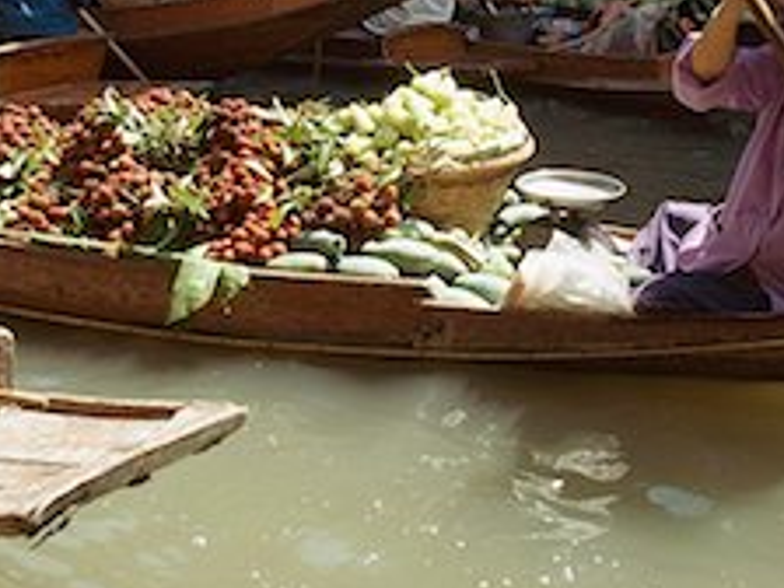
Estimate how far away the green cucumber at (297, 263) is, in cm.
451.6
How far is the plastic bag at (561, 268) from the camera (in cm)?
418.4
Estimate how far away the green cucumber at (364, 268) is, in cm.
446.1
